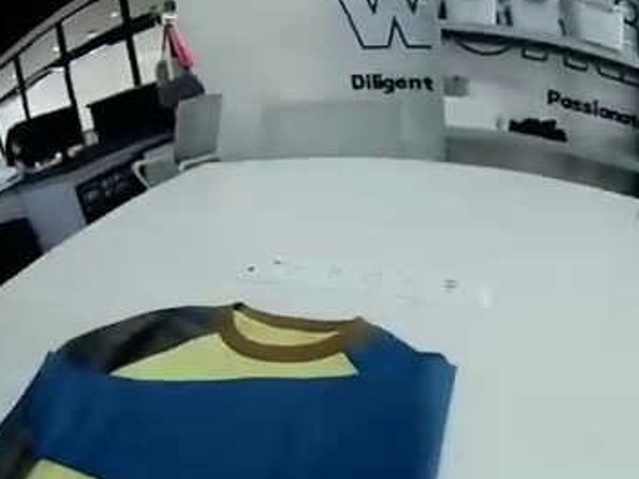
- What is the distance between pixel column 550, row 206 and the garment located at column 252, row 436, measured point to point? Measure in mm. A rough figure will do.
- About 547mm
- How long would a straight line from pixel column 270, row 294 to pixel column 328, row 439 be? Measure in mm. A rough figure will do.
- About 136mm
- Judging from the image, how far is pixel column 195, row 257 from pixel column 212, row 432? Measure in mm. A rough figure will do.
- About 192mm
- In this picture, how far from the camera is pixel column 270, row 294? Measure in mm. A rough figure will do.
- About 294mm
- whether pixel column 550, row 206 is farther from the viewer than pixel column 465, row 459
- Yes
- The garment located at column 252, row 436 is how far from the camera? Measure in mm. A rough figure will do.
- About 177mm
